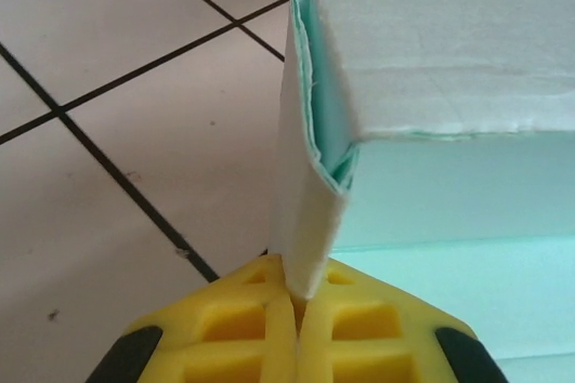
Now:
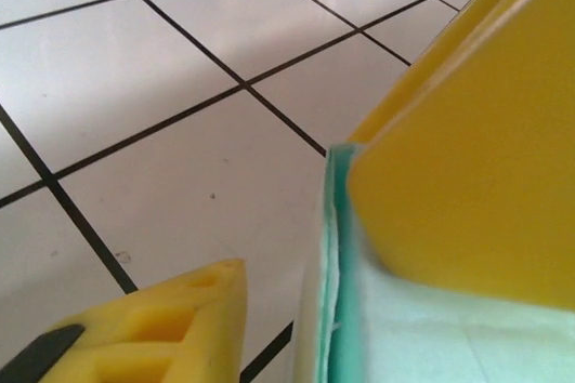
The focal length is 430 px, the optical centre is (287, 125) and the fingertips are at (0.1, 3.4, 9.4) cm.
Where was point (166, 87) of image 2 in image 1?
[161, 26]
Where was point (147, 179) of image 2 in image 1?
[151, 108]
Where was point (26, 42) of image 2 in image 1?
out of view
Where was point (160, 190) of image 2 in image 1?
[164, 119]
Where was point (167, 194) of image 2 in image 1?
[170, 121]
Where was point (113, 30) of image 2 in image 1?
out of view
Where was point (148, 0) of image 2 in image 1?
out of view
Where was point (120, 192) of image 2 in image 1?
[126, 120]
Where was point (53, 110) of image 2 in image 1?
[54, 50]
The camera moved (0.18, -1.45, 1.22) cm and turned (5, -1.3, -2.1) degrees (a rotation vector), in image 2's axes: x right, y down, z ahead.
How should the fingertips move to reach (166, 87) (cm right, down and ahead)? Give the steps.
Same point in image 1: (161, 26)
Lens distortion: small
Without the rotation = (161, 26) rotated by (-5, 1.3, 2.1) degrees = (176, 61)
Parallax in y = 61 - 87 = -26 px
Pixels from centre = 61 - 125 = -64 px
Depth = (focal length · move down - pixels from centre · move ahead) / parallax = (430 · (-1.45) - (-64) · 1.22) / (-26) = (-623.5 - (-78.08)) / (-26) = -545.42 / (-26) = 21.0 cm
Right of the camera = (x - centre x) · depth / focal length = (166 - 287) · 21.0 / 430 = -5.9 cm
Down from the camera = (y - centre y) · depth / focal length = (87 - 125) · 21.0 / 430 = -1.9 cm
Offset = (right, down, depth) - fingertips = (-5.9, -1.9, 21.0) - (0.1, 3.4, 9.4) = (-6.0, -5.3, 11.6) cm
Between the fingers? no
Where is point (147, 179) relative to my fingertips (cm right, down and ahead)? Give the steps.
Same point in image 1: (151, 108)
Lens distortion: small
Without the rotation = (151, 108) rotated by (-5, 1.3, 2.1) degrees = (162, 141)
Parallax in y = 141 - 179 = -38 px
Pixels from centre = 141 - 125 = 16 px
Depth = (focal length · move down - pixels from centre · move ahead) / parallax = (430 · (-1.45) - 16 · 1.22) / (-38) = (-623.5 - 19.52) / (-38) = -643.02 / (-38) = 16.9 cm
Right of the camera = (x - centre x) · depth / focal length = (147 - 287) · 16.9 / 430 = -5.5 cm
Down from the camera = (y - centre y) · depth / focal length = (179 - 125) · 16.9 / 430 = 2.1 cm
Offset = (right, down, depth) - fingertips = (-5.5, 2.1, 16.9) - (0.1, 3.4, 9.4) = (-5.6, -1.3, 7.5) cm
Between the fingers? no
